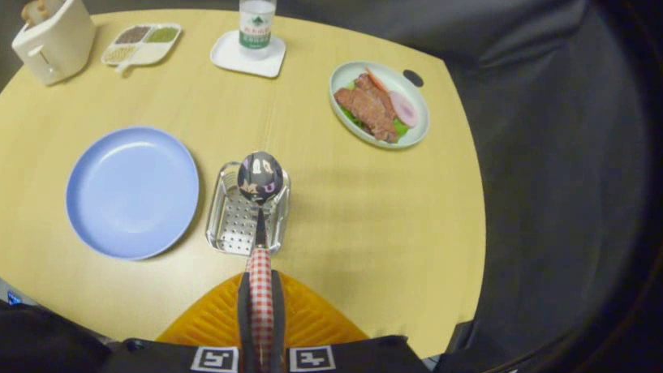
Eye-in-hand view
Input: Find the distance between the point at <448, 117> and the camera. Use centimetres.
Output: 52.0 centimeters
Input: Find the distance between the point at <125, 124> and the camera. Use centimetres.
Output: 30.7 centimeters
Input: Find the distance between the point at <446, 74> and the camera. Use centimetres.
Output: 59.9 centimeters
Input: Find the distance between the point at <158, 261> and the camera. Use centimetres.
Output: 26.1 centimeters
Input: Find the distance between the point at <473, 274> and the camera. Use centimetres.
Output: 39.1 centimeters
Input: Find the distance between the point at <311, 17> and the camera. Use centimetres.
Output: 54.8 centimeters
Input: Find the real distance, not the image one, between the point at <446, 74> and the point at <448, 117>. Use centimetres.
Output: 19.0 centimeters
